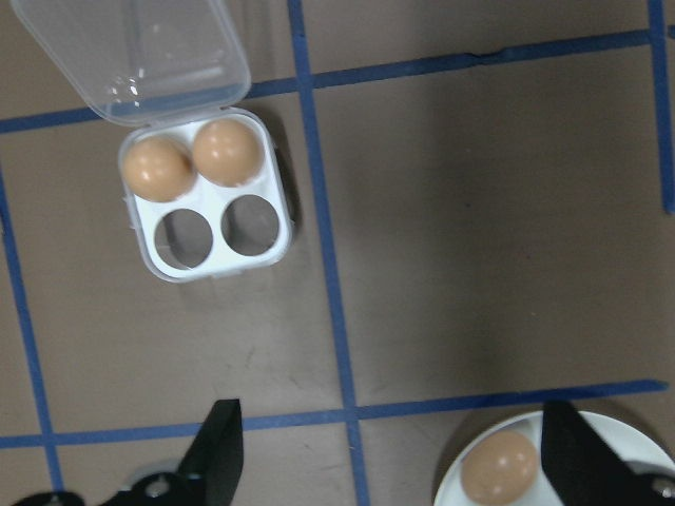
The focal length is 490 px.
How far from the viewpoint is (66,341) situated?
1.227 feet

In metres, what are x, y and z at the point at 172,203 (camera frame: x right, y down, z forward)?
(-0.114, -0.033, 0.327)

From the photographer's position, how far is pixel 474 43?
33.2 centimetres

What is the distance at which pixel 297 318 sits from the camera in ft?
1.185

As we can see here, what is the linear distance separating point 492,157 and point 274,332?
0.658 ft

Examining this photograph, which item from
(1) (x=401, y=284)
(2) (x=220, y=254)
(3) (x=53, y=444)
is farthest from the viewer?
(3) (x=53, y=444)

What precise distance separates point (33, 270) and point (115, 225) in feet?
0.245

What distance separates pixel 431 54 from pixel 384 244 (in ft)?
0.442

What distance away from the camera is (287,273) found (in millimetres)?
358

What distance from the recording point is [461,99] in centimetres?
33.7

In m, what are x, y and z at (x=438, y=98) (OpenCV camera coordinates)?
(0.066, -0.107, 0.338)

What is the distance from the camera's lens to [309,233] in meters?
0.354

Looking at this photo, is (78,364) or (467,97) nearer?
(467,97)

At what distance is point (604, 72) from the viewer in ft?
1.081

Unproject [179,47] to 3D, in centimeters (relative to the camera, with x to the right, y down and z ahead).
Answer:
(-11.4, -14.4, 34.3)

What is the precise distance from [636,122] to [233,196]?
0.278m

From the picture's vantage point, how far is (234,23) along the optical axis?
340mm

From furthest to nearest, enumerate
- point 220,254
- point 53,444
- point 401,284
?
point 53,444
point 401,284
point 220,254

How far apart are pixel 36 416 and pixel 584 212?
44.1cm

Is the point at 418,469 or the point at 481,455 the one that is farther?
the point at 418,469

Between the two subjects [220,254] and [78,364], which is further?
[78,364]

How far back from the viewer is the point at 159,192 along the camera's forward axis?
0.304 m

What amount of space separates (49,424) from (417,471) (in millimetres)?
289
